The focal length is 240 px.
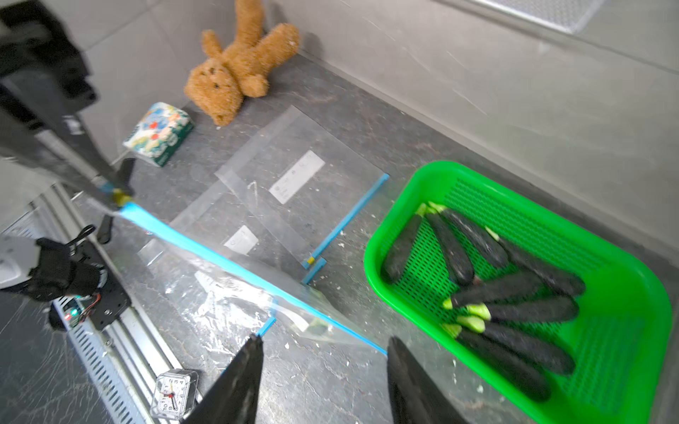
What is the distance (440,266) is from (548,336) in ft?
0.622

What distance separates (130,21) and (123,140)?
282 millimetres

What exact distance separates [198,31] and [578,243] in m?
0.972

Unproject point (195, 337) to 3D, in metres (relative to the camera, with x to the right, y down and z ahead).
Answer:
(-0.248, 0.220, 0.449)

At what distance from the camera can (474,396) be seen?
380mm

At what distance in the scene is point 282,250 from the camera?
0.495 m

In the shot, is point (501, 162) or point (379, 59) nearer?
point (501, 162)

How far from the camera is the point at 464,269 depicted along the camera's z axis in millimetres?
408

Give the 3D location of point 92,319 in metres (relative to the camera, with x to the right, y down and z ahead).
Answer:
(-0.467, 0.199, 0.472)

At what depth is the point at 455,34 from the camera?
44.0 centimetres

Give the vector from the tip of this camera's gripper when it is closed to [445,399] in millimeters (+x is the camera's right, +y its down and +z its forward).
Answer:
(31, -3, -31)

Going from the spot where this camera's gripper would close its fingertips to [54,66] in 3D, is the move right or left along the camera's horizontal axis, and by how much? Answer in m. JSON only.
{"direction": "left", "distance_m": 0.172}

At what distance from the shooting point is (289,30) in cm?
59.3

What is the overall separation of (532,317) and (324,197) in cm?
41.2

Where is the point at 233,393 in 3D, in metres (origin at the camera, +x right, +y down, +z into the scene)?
(-0.025, 0.045, 0.063)

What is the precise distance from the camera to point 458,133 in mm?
566

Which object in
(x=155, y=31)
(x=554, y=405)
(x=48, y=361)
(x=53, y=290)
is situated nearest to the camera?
(x=554, y=405)

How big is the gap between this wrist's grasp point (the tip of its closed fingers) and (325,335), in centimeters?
37.0

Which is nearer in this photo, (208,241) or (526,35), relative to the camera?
(526,35)

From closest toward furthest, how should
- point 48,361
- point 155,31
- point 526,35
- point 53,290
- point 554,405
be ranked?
point 554,405 < point 526,35 < point 53,290 < point 48,361 < point 155,31

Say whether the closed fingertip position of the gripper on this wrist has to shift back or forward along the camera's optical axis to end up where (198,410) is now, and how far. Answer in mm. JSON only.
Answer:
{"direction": "back", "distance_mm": 39}

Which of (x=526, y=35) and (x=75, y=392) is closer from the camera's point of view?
(x=526, y=35)

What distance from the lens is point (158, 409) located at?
1.300ft

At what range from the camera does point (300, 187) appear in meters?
0.547

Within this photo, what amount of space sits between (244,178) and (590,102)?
2.137 ft

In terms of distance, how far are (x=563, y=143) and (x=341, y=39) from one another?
0.535 meters

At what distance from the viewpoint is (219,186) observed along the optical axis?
0.567 meters
